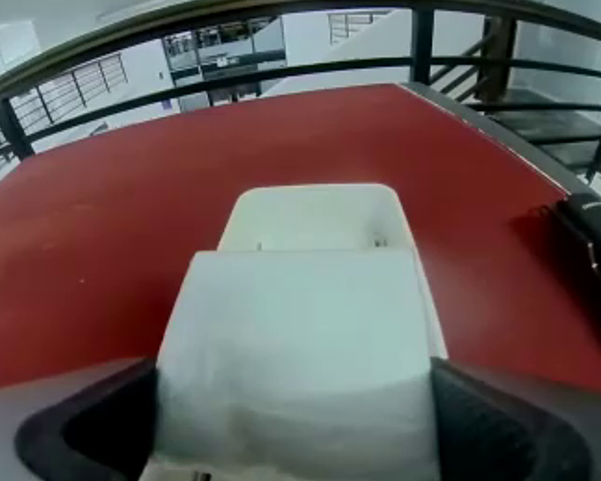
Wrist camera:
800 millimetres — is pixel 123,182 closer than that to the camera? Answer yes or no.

Yes

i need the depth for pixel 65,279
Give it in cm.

Its depth is about 25.4 centimetres.

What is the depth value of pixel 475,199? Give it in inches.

11.7 inches, roughly.

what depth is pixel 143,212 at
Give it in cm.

The depth is 33.6 centimetres.

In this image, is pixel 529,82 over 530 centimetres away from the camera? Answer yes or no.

No

